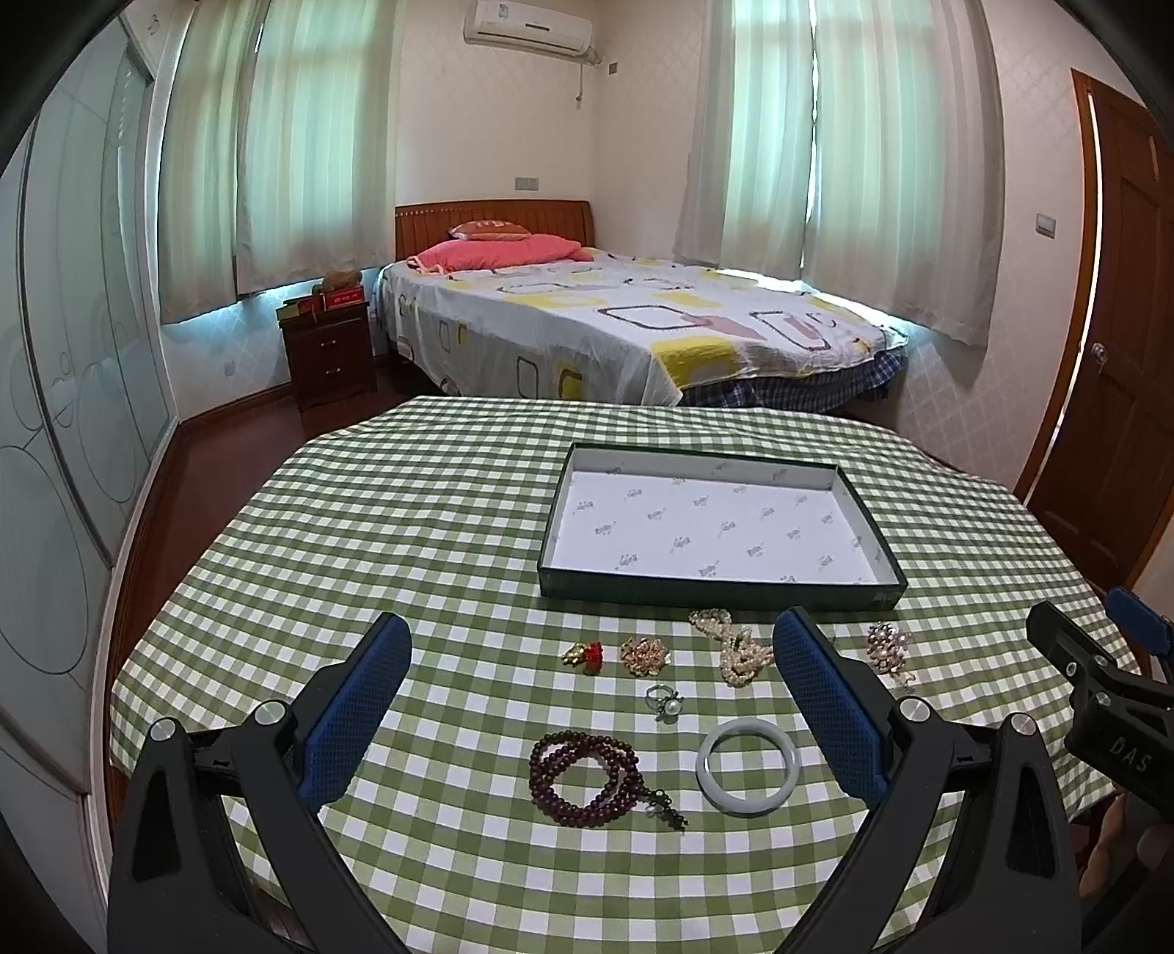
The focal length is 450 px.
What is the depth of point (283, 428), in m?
1.745
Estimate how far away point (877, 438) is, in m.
0.695
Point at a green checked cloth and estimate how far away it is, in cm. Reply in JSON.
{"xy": [412, 529], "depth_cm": 43.2}
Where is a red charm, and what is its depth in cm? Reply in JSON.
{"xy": [590, 655], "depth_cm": 30.4}
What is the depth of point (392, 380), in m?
2.206
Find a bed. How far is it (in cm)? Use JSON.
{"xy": [624, 331], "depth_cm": 83.8}
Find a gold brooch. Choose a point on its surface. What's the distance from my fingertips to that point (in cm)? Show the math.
Where the fingertips would meet: pixel (592, 608), depth ≈ 13.1 cm
Gold brooch: pixel (644, 655), depth ≈ 31.1 cm
Forward = object depth - fingertip depth = 31.1 - 13.1 = 18.0 cm
Right of the fingertips ≈ 3.8 cm
Down from the fingertips ≈ 8.5 cm
Total distance = √(forward² + right² + down²) = √(18.0² + 3.8² + 8.5²) = 20.3 cm
